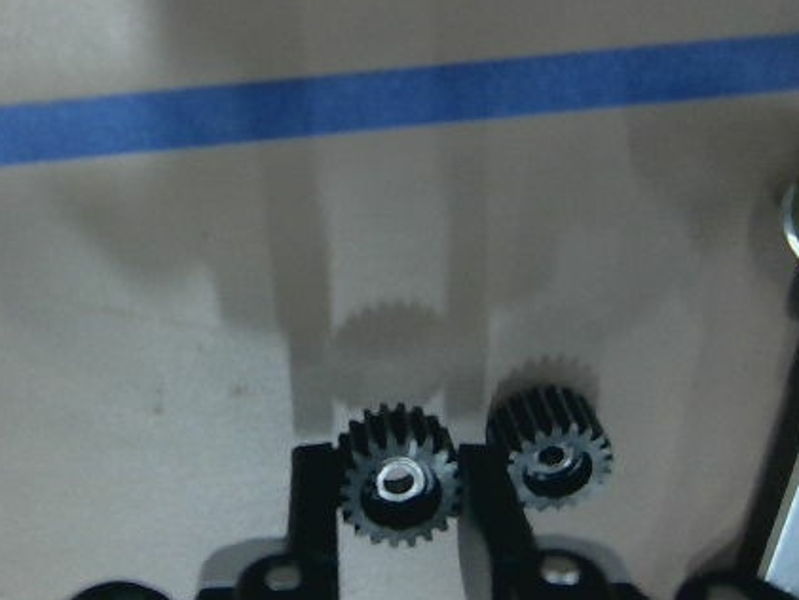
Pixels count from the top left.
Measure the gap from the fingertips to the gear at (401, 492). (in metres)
0.005
